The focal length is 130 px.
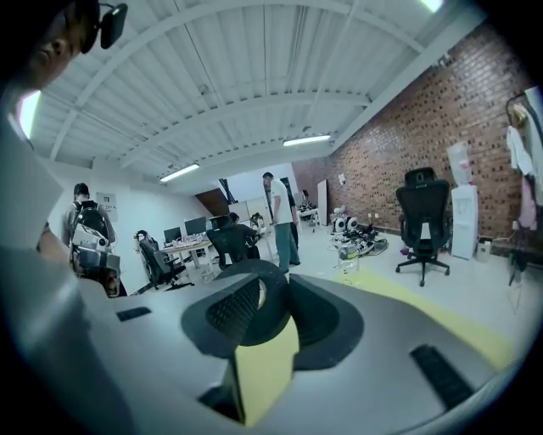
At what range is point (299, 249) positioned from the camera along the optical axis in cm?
296.4

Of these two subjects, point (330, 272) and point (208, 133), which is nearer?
point (330, 272)

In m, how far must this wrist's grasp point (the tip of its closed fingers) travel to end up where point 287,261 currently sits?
2.073

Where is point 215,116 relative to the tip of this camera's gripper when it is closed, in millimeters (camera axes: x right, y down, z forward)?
(-962, -1670, 1596)

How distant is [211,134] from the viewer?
7.728 ft

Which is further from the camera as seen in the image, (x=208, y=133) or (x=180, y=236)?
(x=180, y=236)

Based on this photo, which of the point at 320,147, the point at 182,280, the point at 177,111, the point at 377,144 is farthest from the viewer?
the point at 320,147

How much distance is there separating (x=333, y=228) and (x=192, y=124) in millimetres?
4200

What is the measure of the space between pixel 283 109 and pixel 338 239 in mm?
3092

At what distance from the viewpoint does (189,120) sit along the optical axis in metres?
1.675

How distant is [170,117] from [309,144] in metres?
3.668

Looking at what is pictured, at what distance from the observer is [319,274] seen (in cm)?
173.9

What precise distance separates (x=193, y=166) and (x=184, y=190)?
7.138 feet

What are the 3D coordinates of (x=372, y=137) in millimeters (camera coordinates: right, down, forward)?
(2081, -1634, 2053)

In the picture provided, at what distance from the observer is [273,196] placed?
2.050 metres

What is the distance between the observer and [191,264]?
3.486m

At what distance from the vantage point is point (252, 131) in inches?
103.63

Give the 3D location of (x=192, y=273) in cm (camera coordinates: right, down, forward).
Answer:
(-205.9, 146.8, 275.4)

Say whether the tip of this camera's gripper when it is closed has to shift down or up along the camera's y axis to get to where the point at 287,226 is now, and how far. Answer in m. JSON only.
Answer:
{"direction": "down", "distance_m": 0.134}

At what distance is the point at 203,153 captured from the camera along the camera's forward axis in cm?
298.9

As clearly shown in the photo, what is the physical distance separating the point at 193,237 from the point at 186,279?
98.9 centimetres

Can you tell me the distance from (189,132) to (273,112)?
67.72 inches

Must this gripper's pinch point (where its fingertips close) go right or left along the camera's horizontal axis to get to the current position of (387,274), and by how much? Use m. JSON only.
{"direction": "right", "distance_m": 1.444}

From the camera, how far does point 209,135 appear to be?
236.9cm

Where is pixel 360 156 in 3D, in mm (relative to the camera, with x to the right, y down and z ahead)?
(2122, -1432, 2653)

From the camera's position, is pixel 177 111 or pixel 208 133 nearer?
pixel 177 111

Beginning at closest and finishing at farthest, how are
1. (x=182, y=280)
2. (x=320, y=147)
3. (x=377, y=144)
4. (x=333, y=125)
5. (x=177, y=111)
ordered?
(x=177, y=111), (x=377, y=144), (x=182, y=280), (x=333, y=125), (x=320, y=147)
